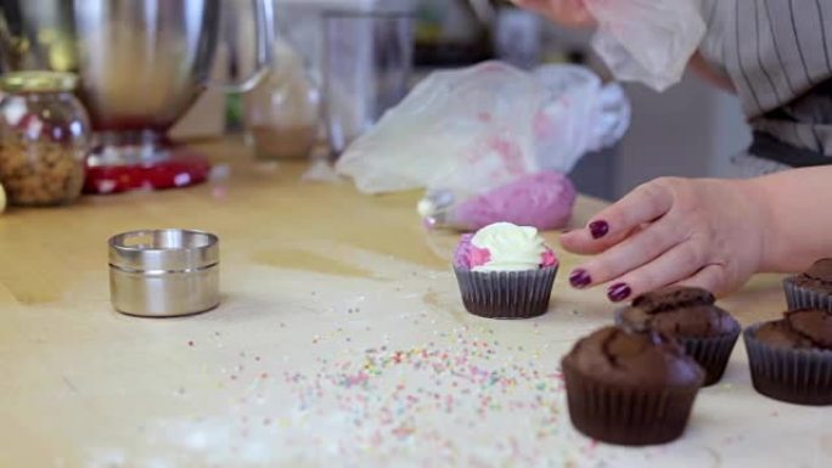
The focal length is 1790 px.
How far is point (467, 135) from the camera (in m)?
1.622
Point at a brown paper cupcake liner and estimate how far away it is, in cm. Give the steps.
Location: (628, 411)
Opposite edges: (567, 402), (687, 418)
Size in the image = √((687 − 567)² + (418 − 402)²) = 121 px
Real size ≈ 6.4 cm
Depth = focal length × real size ÷ size in the image = 1790 × 6.4 ÷ 121 = 94.7 cm
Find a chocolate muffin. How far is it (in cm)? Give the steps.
Location: (630, 387)
Opposite edges: (563, 376), (695, 396)
Size in the image = √((695 − 563)² + (396 − 376)²) = 134 px
Real size ≈ 7.1 cm
Depth = focal length × real size ÷ size in the image = 1790 × 7.1 ÷ 134 = 94.8 cm
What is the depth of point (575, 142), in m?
1.659
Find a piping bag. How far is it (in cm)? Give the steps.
Location: (489, 142)
Opposite edges: (341, 174), (628, 116)
Size in the image = √((628 − 341)² + (174 − 116)²) = 293 px
Real size ≈ 26.9 cm
Depth = focal length × real size ÷ size in the image = 1790 × 26.9 ÷ 293 = 164.3 cm
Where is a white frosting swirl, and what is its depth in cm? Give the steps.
Location: (510, 247)
Opposite edges: (471, 242), (545, 251)
Size in the image = √((545 − 471)² + (251 − 242)²) = 75 px
Real size ≈ 4.9 cm
Depth = focal length × real size ÷ size in the image = 1790 × 4.9 ÷ 75 = 116.9 cm
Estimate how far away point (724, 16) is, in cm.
145.6
